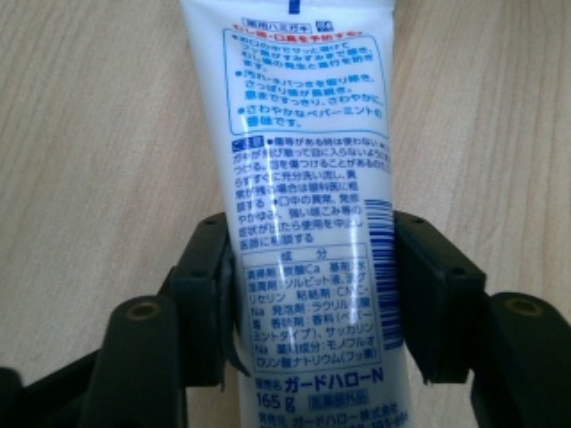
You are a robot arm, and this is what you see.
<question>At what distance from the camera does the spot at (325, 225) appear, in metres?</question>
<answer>approx. 0.075 m</answer>
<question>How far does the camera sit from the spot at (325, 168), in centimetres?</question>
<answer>approx. 7.7 cm</answer>
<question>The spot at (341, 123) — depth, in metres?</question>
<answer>approx. 0.079 m</answer>
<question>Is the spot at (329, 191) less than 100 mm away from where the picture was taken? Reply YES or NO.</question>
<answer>YES</answer>
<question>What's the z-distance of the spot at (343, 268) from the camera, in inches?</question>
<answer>approx. 2.9 in</answer>
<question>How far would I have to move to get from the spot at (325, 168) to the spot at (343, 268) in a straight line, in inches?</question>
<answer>approx. 0.8 in</answer>
